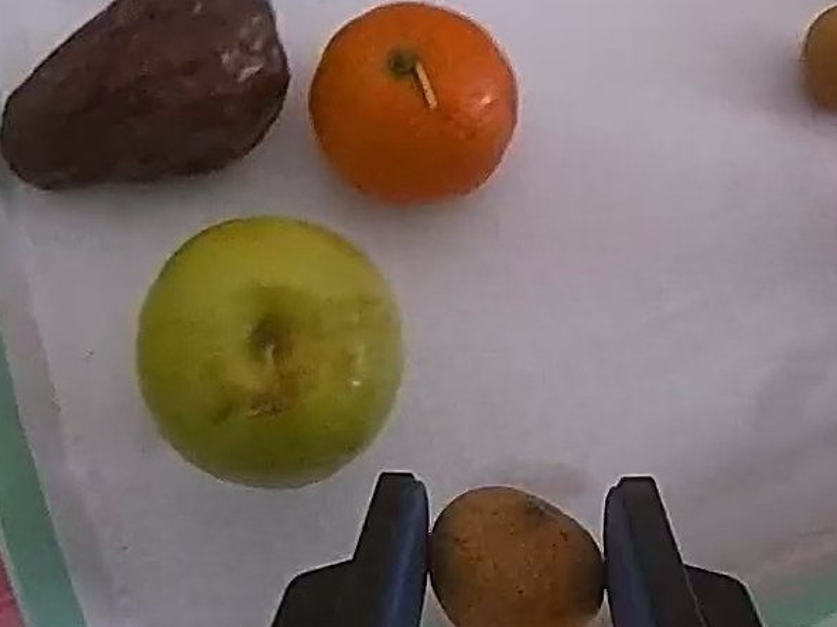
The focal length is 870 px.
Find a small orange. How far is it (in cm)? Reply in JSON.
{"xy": [407, 95], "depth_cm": 13.8}
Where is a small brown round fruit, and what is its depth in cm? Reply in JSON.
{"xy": [509, 566], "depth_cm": 11.5}
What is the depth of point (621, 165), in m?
0.173
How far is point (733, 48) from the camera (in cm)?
18.6
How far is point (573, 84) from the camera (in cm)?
17.6
